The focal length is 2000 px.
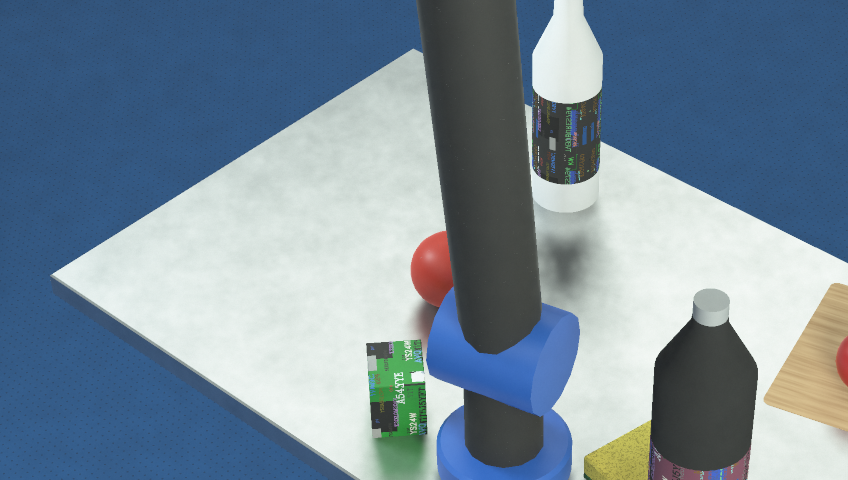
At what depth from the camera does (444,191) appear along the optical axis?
1.683 metres

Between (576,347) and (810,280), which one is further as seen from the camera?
(810,280)

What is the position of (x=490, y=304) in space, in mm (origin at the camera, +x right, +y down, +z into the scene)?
(58, 56, 1751)

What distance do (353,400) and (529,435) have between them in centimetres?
22.4

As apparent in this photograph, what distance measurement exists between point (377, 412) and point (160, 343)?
27.7 centimetres

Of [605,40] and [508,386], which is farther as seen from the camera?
[605,40]

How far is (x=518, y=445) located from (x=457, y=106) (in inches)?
16.67

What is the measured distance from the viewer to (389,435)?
77.96 inches

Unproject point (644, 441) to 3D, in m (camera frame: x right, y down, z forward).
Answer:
(0.212, 0.194, 1.927)

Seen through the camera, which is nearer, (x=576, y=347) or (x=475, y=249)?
(x=475, y=249)

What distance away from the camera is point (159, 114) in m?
3.977

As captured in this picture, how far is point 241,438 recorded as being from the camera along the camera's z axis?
3.263 metres

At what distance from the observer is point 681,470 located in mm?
1727

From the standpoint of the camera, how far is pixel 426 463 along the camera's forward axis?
195.3cm

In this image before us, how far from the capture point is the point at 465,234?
169.6cm

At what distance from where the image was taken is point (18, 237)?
3.687 metres

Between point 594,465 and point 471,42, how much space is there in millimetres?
535
